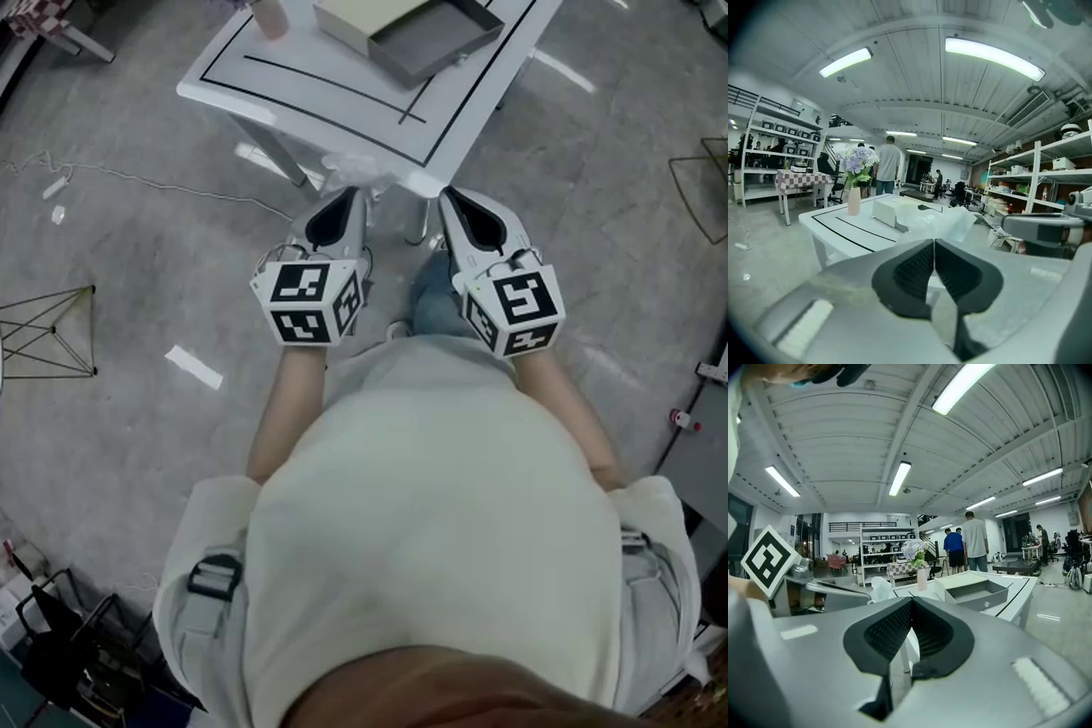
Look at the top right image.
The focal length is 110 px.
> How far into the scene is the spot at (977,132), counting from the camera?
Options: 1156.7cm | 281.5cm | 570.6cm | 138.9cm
281.5cm
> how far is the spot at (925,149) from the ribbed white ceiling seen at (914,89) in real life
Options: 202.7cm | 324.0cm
324.0cm
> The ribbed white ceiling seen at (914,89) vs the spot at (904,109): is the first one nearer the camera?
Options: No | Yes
Yes
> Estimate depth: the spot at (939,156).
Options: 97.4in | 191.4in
191.4in
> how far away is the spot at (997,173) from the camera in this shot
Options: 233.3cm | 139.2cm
233.3cm
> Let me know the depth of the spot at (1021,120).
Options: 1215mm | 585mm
1215mm
